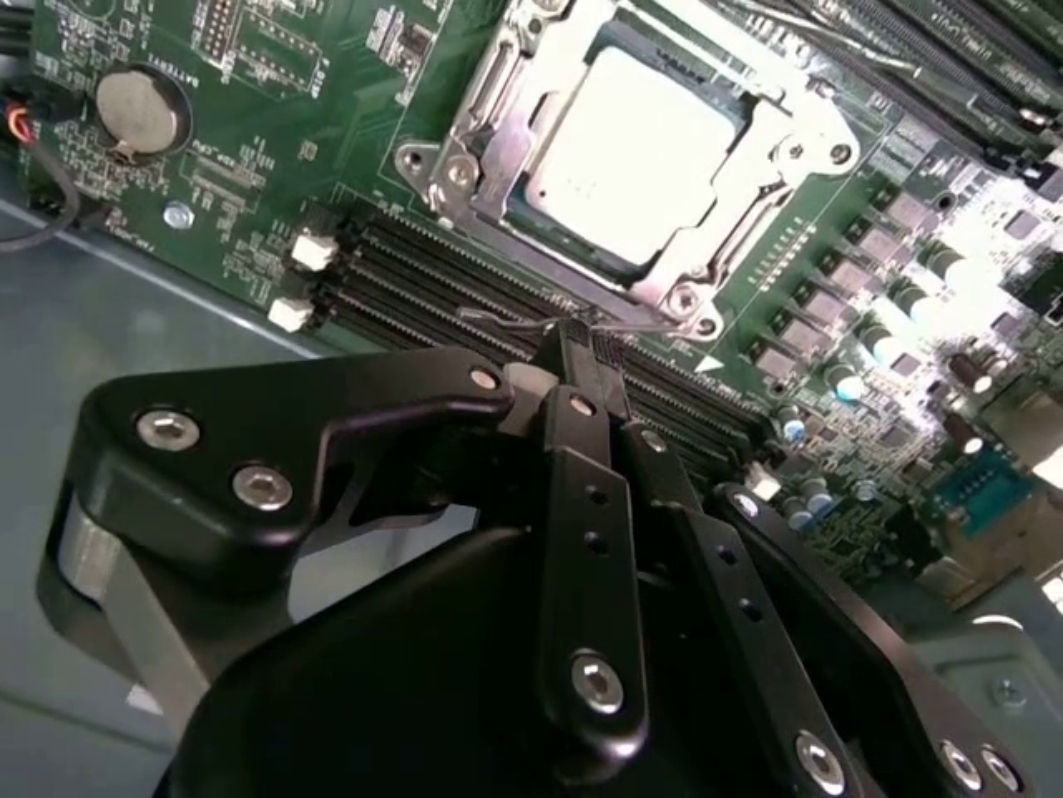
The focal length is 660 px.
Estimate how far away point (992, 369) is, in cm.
19.2
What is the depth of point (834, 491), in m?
0.22
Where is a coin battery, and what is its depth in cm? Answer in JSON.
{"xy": [143, 103], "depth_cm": 16.3}
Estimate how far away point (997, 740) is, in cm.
8.6
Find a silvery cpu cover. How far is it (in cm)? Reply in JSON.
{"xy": [781, 128], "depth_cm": 15.8}
